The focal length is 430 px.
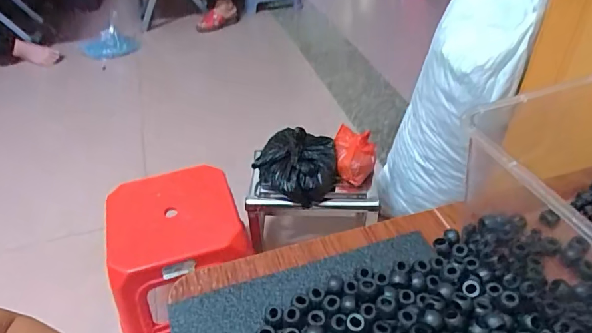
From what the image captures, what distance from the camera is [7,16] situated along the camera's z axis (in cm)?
190.1

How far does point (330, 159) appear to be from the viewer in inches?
39.26

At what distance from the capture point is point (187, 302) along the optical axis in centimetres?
38.1

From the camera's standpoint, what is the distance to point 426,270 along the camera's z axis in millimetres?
390

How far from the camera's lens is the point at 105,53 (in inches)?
79.62

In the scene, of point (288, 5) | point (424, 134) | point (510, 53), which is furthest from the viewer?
point (288, 5)

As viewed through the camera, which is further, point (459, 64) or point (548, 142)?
point (459, 64)

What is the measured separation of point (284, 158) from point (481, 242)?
1.887ft

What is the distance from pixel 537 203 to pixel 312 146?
2.015 feet

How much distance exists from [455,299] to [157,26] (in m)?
2.41

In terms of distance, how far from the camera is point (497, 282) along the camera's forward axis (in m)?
0.39

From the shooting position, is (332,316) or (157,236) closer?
(332,316)

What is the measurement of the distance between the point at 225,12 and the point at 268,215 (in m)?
1.52

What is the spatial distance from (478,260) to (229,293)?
231mm

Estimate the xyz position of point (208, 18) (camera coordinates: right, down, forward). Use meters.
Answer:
(-0.464, -0.782, 2.307)

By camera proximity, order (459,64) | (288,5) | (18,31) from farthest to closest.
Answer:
(288,5) → (18,31) → (459,64)

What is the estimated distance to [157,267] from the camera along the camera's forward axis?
77.5 centimetres

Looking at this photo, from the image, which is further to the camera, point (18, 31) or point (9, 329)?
point (18, 31)

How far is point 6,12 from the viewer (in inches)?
76.12

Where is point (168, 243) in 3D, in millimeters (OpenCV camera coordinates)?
(-238, 143, 810)

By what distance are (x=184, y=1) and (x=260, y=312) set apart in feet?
7.36

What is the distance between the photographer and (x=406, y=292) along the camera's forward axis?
370 mm

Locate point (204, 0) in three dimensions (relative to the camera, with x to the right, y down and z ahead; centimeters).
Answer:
(-48.1, -87.0, 228.7)
